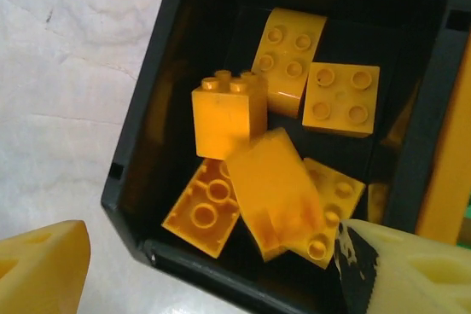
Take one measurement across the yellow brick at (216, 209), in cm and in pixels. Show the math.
Real size ≈ 3.0 cm
Edges: (185, 190), (236, 221)
Apparent size = √((236 - 185)² + (221 - 190)²) = 60 px
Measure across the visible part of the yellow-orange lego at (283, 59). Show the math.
Real size ≈ 5.9 cm
Edges: (269, 108), (298, 12)
Apparent size = √((298 - 269)² + (108 - 12)²) = 100 px
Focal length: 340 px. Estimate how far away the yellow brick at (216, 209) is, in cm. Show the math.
Depth = focal length × real size / apparent size = 340 × 3.0 / 60 = 17.0 cm
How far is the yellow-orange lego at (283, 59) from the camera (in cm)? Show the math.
Depth = focal length × real size / apparent size = 340 × 5.9 / 100 = 20.1 cm
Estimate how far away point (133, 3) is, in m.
0.253
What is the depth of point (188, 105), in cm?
18.8
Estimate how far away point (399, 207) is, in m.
0.112
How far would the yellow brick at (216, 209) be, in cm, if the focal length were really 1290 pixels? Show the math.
Depth = focal length × real size / apparent size = 1290 × 3.0 / 60 = 64.5 cm
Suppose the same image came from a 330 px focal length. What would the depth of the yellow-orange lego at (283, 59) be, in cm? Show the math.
Depth = focal length × real size / apparent size = 330 × 5.9 / 100 = 19.5 cm
